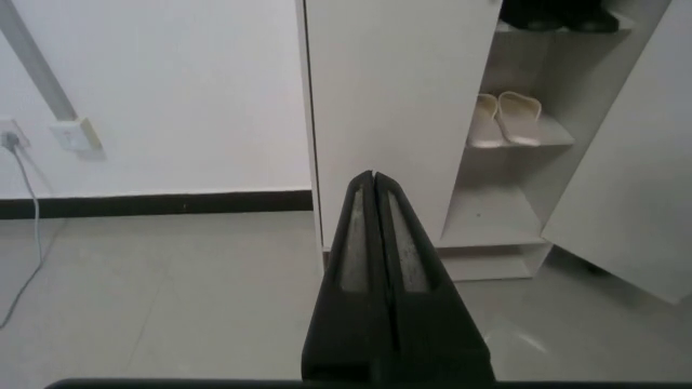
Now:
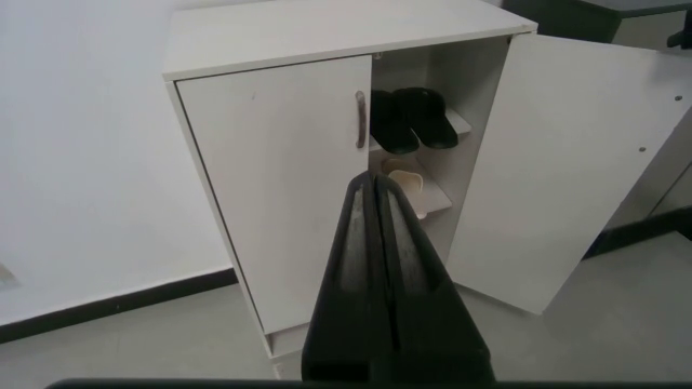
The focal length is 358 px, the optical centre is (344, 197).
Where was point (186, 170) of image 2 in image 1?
[277, 56]
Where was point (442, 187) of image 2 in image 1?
[564, 120]
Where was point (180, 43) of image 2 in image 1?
out of view
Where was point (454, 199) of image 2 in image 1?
[579, 136]
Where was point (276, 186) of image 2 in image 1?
[382, 26]
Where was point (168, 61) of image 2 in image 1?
out of view
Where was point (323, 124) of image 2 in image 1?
out of view
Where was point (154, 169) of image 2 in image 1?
[245, 48]
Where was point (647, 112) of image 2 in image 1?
out of view
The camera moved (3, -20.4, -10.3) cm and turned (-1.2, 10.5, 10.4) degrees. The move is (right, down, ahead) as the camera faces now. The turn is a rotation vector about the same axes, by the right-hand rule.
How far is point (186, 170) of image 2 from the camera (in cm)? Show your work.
In image 1: (277, 56)
Lens distortion: small
Corrected for the turn = (277, 56) rotated by (1.2, -10.5, -10.4) degrees = (178, 60)
Disparity in y = 60 - 170 = -110 px
Pixels from centre = 60 - 197 = -137 px
Depth = (focal length * move down - pixels from centre * move ahead) / disparity = (358 * (-20.4) - (-137) * (-10.3)) / (-110) = (-7303.2 - 1411.1) / (-110) = -8714.3 / (-110) = 79.2 cm
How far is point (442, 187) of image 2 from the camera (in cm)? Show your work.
In image 1: (564, 120)
Lens distortion: small
Corrected for the turn = (564, 120) rotated by (1.2, -10.5, -10.4) degrees = (467, 89)
Disparity in y = 89 - 187 = -98 px
Pixels from centre = 89 - 197 = -108 px
Depth = (focal length * move down - pixels from centre * move ahead) / disparity = (358 * (-20.4) - (-108) * (-10.3)) / (-98) = (-7303.2 - 1112.4) / (-98) = -8415.6 / (-98) = 85.9 cm
